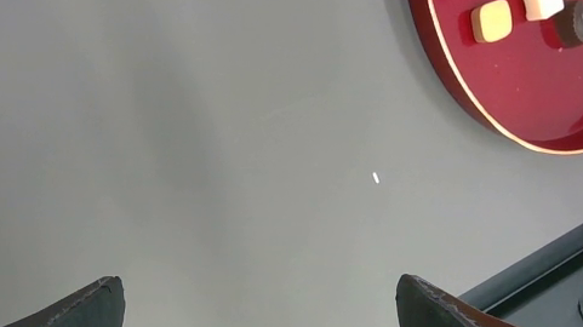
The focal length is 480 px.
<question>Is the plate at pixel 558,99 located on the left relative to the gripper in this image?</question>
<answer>No</answer>
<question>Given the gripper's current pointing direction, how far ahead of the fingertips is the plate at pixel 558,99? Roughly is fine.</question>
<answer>About 24cm</answer>
